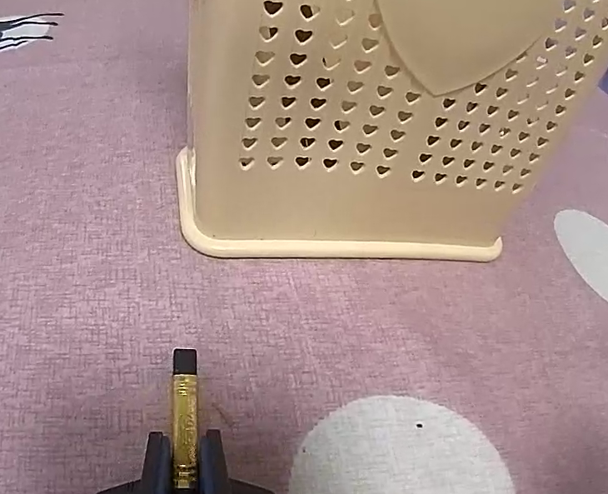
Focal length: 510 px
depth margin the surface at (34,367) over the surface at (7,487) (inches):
1.0
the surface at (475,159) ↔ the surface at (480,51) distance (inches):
1.7
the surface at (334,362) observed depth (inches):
6.1
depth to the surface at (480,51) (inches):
5.2
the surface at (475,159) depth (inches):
6.5
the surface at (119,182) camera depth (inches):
7.4
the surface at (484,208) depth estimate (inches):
7.3
